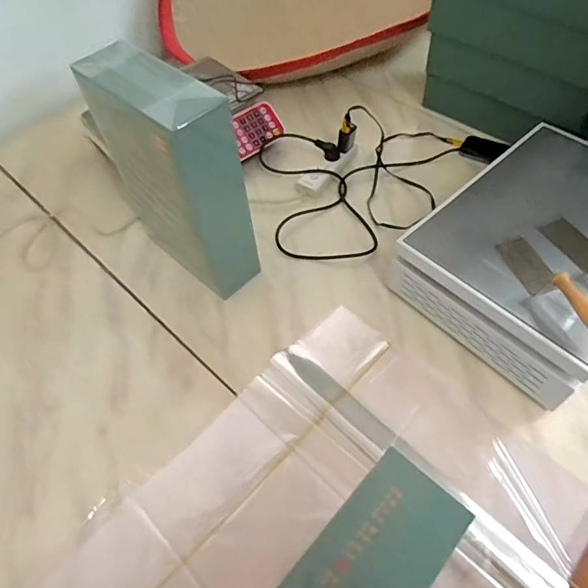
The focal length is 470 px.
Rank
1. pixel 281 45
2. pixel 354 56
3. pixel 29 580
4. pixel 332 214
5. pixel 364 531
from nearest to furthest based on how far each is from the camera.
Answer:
pixel 364 531 < pixel 29 580 < pixel 332 214 < pixel 354 56 < pixel 281 45

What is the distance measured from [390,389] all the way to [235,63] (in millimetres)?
1110

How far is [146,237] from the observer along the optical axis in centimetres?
92.8

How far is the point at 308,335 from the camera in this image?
780 millimetres

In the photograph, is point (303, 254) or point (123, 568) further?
point (303, 254)

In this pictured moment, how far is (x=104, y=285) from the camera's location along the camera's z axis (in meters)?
0.869

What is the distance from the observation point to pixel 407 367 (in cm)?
73.3

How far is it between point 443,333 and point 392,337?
8.3 cm

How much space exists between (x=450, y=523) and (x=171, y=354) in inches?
20.46

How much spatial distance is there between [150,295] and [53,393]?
225mm

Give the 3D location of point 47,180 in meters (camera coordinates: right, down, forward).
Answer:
(-0.559, -0.256, 1.059)

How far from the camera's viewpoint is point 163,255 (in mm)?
895

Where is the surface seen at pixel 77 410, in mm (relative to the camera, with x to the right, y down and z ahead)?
(-342, 184, 737)

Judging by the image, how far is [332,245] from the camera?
0.900 meters

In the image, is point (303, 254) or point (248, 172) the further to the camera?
point (248, 172)

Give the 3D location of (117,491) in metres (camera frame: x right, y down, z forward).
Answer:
(-0.250, 0.280, 0.663)

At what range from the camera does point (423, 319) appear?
2.574 ft

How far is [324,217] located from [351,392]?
38.0 centimetres

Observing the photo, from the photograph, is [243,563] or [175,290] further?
[175,290]

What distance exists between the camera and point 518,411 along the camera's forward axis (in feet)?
2.273

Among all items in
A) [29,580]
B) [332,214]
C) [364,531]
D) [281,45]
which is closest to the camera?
[364,531]

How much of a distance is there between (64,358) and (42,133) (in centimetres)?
74.5

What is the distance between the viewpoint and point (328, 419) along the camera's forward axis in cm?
70.3
